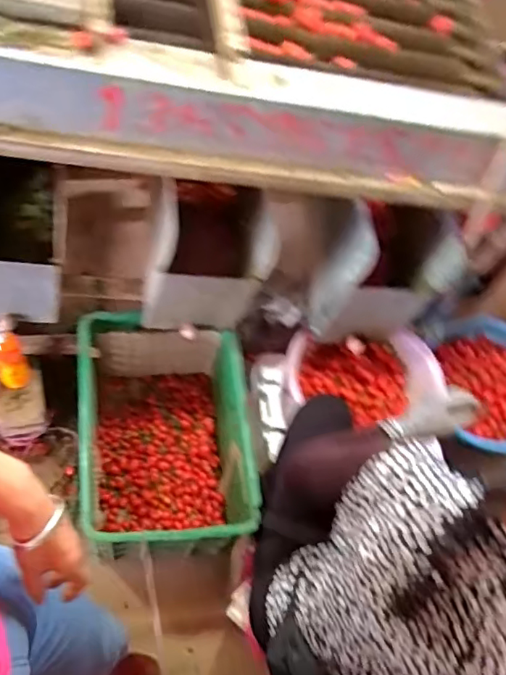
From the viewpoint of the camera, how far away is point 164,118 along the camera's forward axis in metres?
0.941

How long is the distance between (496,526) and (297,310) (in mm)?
794

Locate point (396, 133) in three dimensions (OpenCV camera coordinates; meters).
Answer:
(0.234, -0.336, 1.078)

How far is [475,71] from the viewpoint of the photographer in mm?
1369

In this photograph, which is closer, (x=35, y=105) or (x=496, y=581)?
(x=496, y=581)

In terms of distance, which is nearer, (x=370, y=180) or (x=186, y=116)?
(x=186, y=116)

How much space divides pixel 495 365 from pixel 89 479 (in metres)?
1.170

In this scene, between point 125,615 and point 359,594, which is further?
point 125,615

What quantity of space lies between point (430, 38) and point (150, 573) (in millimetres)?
1304

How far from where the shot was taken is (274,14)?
1261 millimetres

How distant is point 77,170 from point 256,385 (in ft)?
3.245

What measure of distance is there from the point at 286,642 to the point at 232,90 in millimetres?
890

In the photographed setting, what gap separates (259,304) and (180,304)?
234 mm

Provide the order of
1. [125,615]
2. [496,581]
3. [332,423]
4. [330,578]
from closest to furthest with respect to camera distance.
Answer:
[496,581] < [330,578] < [332,423] < [125,615]

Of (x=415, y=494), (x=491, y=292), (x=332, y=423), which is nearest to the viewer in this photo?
(x=415, y=494)

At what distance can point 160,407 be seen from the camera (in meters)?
1.469

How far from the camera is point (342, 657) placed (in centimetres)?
78.8

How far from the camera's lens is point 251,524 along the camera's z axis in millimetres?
1094

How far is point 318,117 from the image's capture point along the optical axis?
1.023 meters

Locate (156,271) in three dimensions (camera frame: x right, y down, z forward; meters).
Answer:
(-0.193, -0.121, 1.086)

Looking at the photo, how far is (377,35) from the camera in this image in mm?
1295

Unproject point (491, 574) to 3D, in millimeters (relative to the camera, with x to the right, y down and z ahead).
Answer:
(273, 280, 655)

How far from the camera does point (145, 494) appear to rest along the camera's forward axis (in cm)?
134.1
